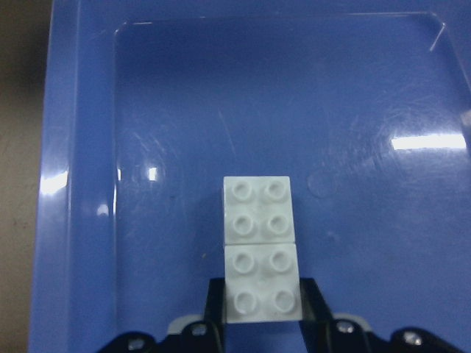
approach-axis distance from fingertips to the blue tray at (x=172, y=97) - 4.5 cm
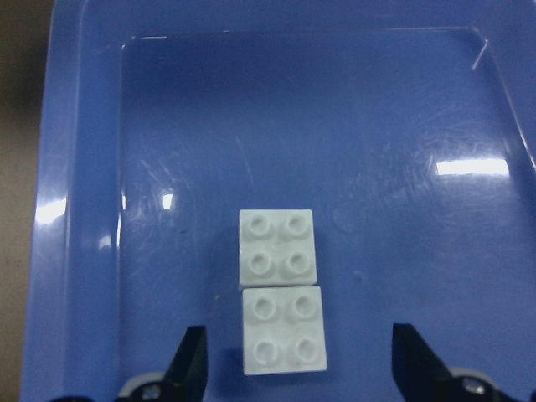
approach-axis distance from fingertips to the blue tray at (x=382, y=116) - 6.1 cm
